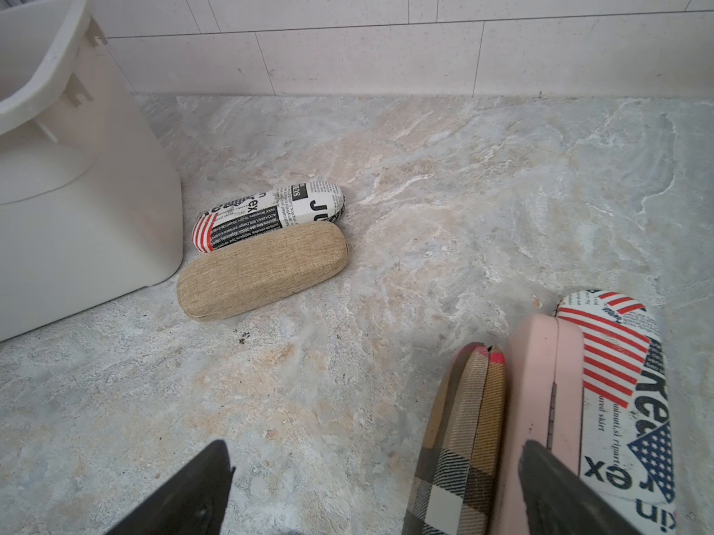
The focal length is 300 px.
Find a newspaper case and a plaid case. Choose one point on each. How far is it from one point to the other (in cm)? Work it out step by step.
Newspaper case: at (268, 214), depth ~ 30.9 cm
Plaid case: at (462, 439), depth ~ 16.5 cm
Difference across the image ~ 20.9 cm
Depth difference = 30.9 - 16.5 = 14.4 cm
Total distance = sqrt(difference across the image**2 + depth difference**2) = sqrt(20.9**2 + 14.4**2) = 25.4 cm
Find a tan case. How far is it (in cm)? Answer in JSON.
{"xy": [263, 270], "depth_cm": 27.5}
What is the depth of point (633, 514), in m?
0.159
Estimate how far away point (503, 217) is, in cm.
31.7
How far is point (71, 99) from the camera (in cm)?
22.1
